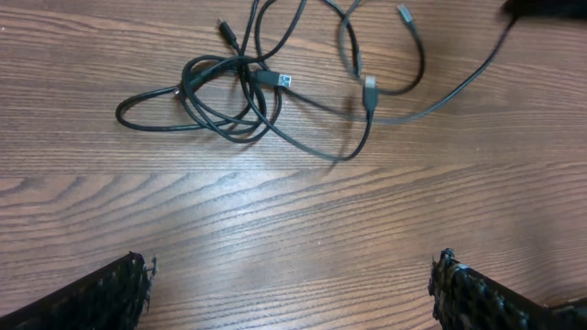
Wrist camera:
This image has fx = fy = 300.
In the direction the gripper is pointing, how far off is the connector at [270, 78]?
26.2 centimeters
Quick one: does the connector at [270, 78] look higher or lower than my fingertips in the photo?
higher
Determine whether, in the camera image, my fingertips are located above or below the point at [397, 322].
above
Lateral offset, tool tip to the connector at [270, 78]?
left: 2.6 centimeters
